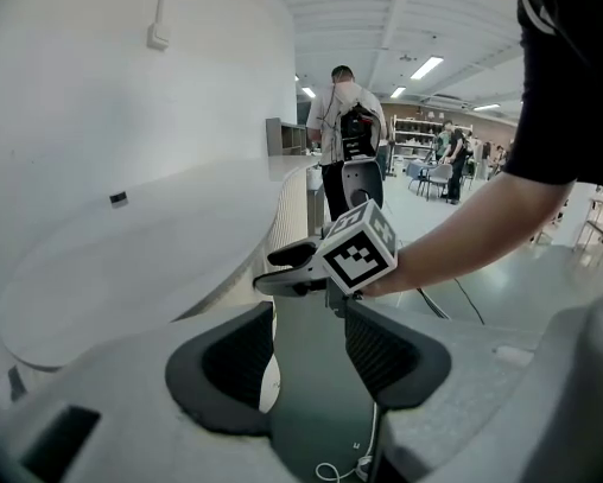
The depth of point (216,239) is 0.205 metres.
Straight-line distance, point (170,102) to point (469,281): 2.167 metres.
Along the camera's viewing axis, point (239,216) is 0.256 metres out.
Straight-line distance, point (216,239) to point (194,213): 0.113 metres.
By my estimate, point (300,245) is 0.303 metres from the camera.
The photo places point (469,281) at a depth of 1.098 metres.
